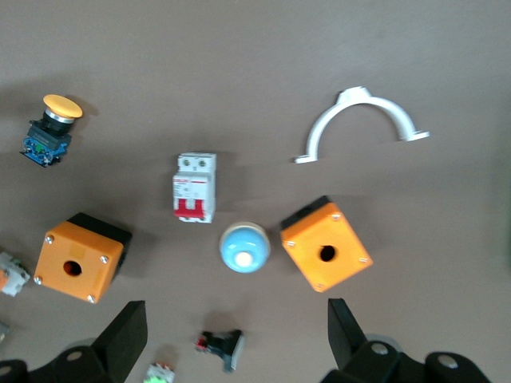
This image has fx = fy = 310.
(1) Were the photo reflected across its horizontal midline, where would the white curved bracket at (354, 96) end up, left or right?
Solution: Right.
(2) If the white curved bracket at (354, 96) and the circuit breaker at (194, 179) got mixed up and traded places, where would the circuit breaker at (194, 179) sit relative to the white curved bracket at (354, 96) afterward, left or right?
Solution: Right.
